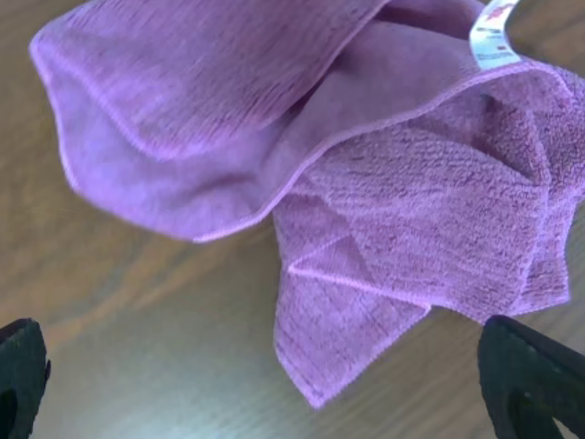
### If I slice the image with a vertical cut through the gripper, which piece, left or right, would not contain the small white label at (490,46)?
left

### If a pan meant to centre the small white label at (490,46) went the right way but far too far, which edge of the view would the small white label at (490,46) drift toward, right or left?
left

